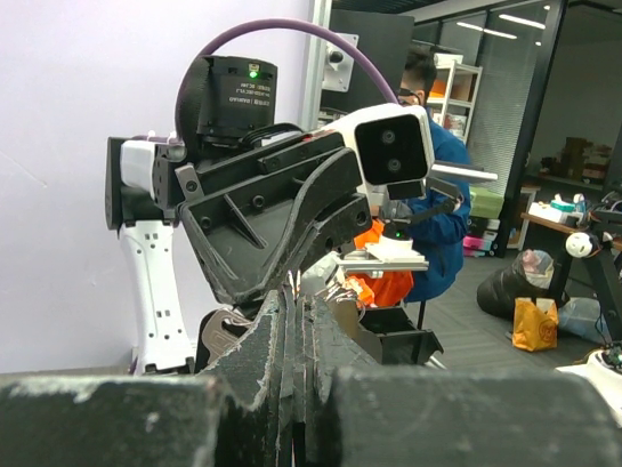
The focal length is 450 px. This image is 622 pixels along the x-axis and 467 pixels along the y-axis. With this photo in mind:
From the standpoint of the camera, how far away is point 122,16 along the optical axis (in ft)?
2.22

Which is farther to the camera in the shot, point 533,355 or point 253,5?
point 533,355

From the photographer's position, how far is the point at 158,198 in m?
0.37

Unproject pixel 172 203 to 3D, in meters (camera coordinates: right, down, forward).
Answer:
(-0.105, -0.022, 0.341)

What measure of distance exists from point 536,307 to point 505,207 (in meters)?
1.90

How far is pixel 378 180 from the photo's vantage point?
0.28m

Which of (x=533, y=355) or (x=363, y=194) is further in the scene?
(x=533, y=355)

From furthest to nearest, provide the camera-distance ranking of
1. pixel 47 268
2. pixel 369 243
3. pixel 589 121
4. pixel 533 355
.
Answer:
pixel 589 121 > pixel 533 355 > pixel 369 243 > pixel 47 268

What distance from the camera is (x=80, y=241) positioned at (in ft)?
2.42

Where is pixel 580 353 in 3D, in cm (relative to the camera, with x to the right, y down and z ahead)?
(181.4, 80.7, 297.6)

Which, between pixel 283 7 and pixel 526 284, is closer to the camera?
pixel 283 7

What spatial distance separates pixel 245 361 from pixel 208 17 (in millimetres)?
743

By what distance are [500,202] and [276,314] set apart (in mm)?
4886

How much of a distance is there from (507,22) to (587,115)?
1297 mm

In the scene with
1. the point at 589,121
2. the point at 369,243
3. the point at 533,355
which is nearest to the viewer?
the point at 369,243

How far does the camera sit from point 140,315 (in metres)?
0.54

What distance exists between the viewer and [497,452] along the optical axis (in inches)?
1.21

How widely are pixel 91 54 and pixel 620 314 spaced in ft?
3.19

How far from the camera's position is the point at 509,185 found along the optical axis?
4.59 metres

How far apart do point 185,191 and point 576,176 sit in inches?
188.63

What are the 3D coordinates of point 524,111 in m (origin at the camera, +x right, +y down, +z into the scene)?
(2.138, -1.222, 4.518)

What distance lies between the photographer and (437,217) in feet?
4.92

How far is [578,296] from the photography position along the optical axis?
11.556ft
